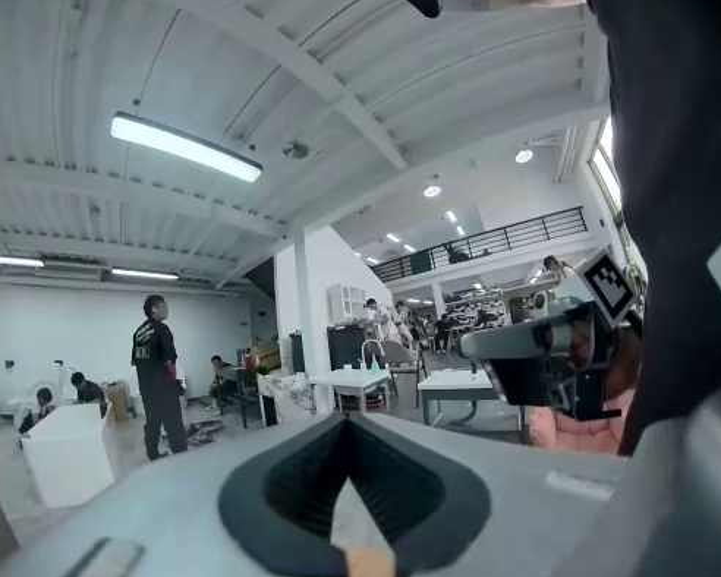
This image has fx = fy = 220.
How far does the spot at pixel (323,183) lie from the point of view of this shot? Roughly 238 cm
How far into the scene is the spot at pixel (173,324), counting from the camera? Roughly 383 cm
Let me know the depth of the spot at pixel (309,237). Roughly 289 cm
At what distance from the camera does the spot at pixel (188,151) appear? Roughly 117 cm
